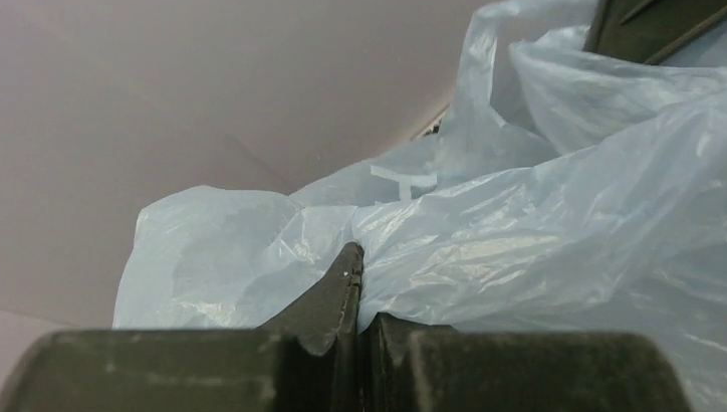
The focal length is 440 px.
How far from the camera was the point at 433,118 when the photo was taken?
0.755 metres

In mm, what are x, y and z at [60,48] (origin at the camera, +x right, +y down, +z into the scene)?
(-328, -171, 468)

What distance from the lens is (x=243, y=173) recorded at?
0.660 metres

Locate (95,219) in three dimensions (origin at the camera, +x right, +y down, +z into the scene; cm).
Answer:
(-36.9, 1.9, 60.0)

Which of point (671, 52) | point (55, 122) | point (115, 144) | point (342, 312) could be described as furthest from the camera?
point (115, 144)

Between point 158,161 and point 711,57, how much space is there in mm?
592

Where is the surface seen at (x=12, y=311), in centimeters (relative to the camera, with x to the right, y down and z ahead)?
(-50.8, 15.2, 62.9)

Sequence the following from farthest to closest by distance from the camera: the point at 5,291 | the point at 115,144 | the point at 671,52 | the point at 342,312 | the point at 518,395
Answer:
the point at 5,291 → the point at 115,144 → the point at 671,52 → the point at 342,312 → the point at 518,395

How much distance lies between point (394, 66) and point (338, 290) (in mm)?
614

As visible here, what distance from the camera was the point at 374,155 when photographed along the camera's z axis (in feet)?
2.470

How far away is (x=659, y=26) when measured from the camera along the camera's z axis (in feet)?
0.578

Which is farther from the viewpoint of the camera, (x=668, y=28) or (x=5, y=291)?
(x=5, y=291)

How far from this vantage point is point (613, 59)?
185 mm

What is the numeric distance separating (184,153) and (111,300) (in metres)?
0.291

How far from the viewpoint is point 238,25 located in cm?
52.9

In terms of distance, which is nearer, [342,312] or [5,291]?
[342,312]

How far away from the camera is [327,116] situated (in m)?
0.666

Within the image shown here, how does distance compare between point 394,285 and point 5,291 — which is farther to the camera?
point 5,291

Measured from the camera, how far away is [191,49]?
52.3 centimetres

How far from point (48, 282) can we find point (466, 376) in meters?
0.761

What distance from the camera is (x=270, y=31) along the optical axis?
1.807ft

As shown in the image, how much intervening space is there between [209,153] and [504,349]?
24.84 inches

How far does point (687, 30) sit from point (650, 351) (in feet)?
0.634
